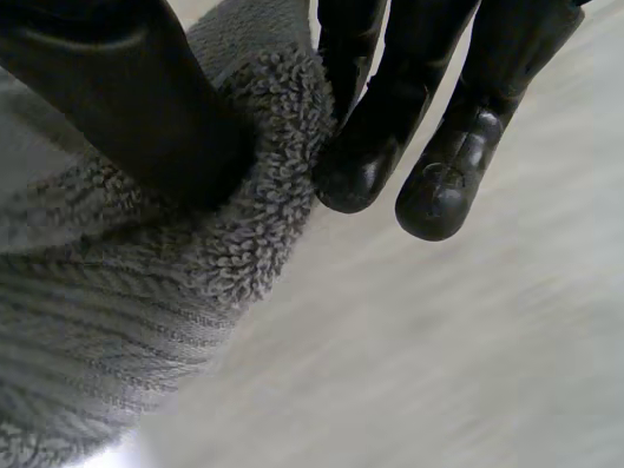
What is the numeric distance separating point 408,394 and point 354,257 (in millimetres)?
171

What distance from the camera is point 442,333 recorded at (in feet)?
1.785

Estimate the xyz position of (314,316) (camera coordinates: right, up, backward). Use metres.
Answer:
(0.002, -0.102, -0.573)

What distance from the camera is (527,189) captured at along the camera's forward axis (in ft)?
1.835

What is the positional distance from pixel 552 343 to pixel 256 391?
13.57 inches

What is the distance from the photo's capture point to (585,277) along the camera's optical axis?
53.0 centimetres

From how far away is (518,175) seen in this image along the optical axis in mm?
564

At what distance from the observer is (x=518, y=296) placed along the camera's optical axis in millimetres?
538

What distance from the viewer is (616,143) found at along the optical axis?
553 millimetres

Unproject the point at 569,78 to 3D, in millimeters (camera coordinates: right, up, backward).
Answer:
(309, 187, -575)

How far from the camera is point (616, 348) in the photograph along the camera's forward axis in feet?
1.679

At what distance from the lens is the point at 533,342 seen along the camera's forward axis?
1.725ft

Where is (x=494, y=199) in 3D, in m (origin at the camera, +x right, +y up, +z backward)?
(0.216, 0.040, -0.563)

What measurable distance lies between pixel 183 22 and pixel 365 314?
0.502 metres

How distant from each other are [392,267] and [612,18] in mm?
402

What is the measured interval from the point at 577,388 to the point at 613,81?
0.358 metres

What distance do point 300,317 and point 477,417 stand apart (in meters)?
0.229

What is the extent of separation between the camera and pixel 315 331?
56.9 cm
